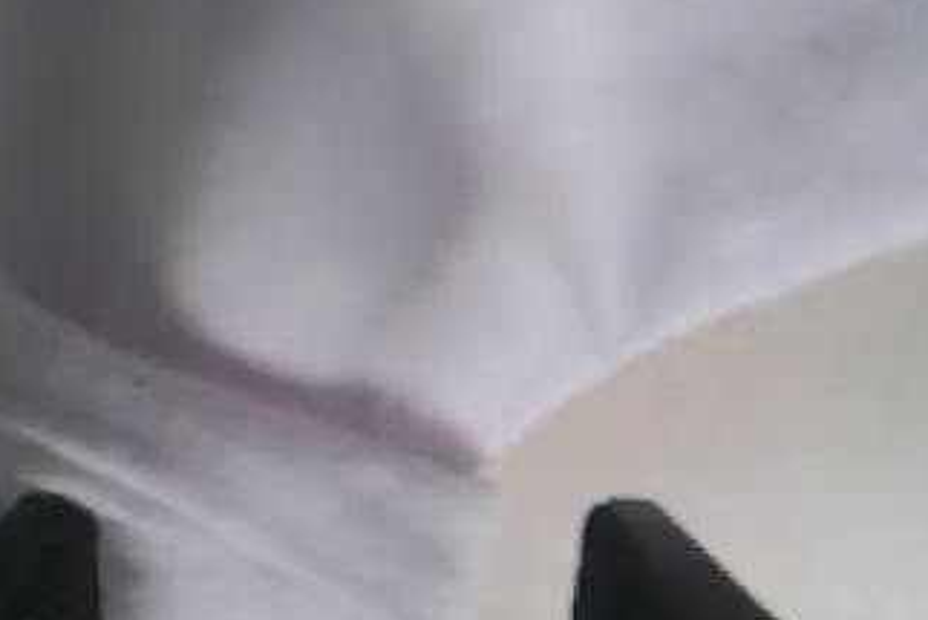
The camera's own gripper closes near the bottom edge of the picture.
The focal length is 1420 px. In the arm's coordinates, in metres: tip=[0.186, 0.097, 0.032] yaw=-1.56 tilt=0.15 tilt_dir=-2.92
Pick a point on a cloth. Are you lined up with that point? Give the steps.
Cloth: at (177, 38)
Spot straight below the gripper: (340, 409)
Gap right in the picture ≈ -0.016 m
Gap up in the picture ≈ 0.039 m
Picture right, in the arm's axes = (cos(yaw), sin(yaw)) = (cos(-1.56), sin(-1.56)) = (0.011, -1.000)
Picture up, in the arm's axes = (-sin(yaw), cos(yaw)) = (1.000, 0.011)
Move = gap right × picture right + gap up × picture up = -0.016 × (0.011, -1.000) + 0.039 × (1.000, 0.011) = (0.039, 0.016) m
Target = tip + move = (0.186, 0.097) + (0.039, 0.016) = (0.225, 0.113) m
Distance to move = √(0.039² + 0.016²) = 0.042 m
Lined up (within 0.02 m)? 0.042 ≥ 0.02, so no
